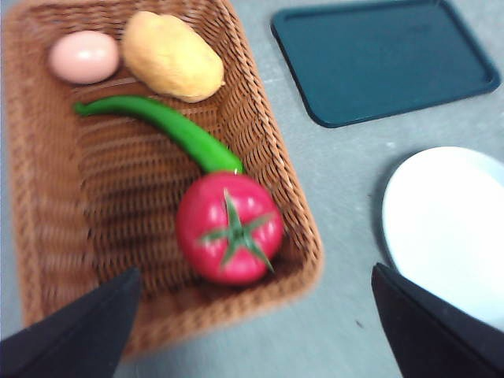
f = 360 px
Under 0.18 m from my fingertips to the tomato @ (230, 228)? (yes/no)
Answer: yes
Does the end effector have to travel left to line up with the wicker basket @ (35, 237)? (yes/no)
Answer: yes
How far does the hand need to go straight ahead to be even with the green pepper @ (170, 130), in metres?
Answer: 0.201 m
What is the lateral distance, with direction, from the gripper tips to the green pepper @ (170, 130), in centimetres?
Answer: 7.6 cm to the left
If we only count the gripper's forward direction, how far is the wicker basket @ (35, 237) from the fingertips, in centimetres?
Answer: 10.1 cm
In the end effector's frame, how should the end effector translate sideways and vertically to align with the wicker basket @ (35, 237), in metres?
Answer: 0.144 m to the left and 0.039 m down
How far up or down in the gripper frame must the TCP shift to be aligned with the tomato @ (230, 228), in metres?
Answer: 0.038 m down
